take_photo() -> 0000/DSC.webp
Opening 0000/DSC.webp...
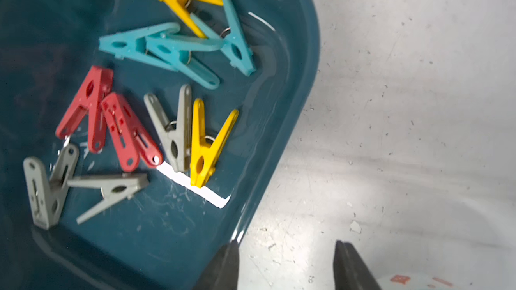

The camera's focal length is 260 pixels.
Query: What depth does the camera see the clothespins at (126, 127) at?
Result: 17.9 cm
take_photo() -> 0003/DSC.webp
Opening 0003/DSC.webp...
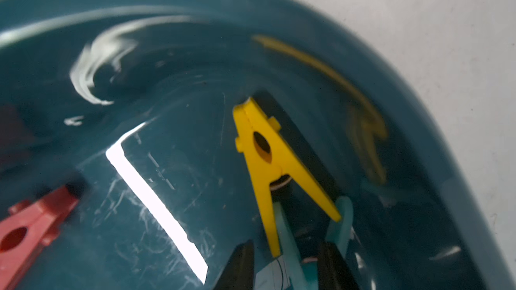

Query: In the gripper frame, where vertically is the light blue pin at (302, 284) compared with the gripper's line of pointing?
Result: Down: 1.6 cm
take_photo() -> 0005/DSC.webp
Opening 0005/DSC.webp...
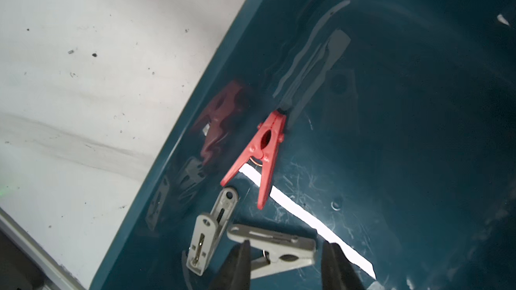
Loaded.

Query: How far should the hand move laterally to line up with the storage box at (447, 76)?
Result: Right: 8.2 cm
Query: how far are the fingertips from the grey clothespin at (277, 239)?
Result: 7.0 cm
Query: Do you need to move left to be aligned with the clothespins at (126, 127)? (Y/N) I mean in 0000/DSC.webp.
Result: Y
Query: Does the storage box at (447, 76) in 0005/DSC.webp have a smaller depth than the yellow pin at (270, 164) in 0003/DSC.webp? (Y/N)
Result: N
